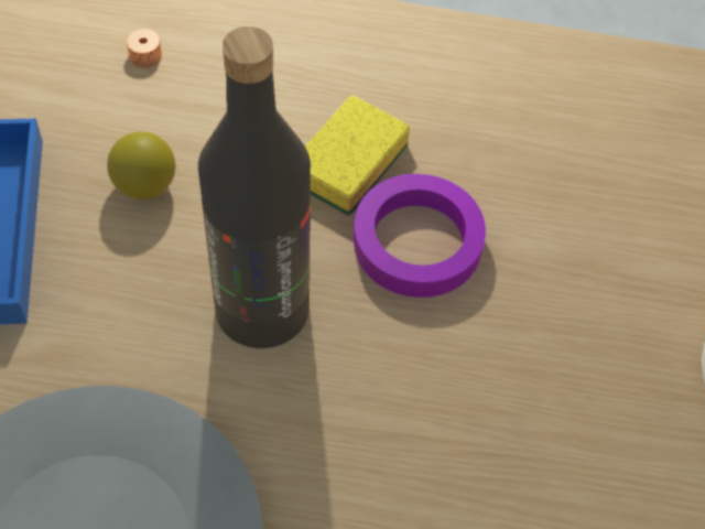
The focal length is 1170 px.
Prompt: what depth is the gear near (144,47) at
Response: 106cm.

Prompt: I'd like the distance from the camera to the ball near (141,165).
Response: 95cm.

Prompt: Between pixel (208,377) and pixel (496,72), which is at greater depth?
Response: Pixel (496,72).

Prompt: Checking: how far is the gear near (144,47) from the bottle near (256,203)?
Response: 36cm.

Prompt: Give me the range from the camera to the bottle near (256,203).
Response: 76cm.

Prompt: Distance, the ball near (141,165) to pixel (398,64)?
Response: 28cm.

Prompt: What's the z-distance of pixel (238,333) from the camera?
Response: 91cm.

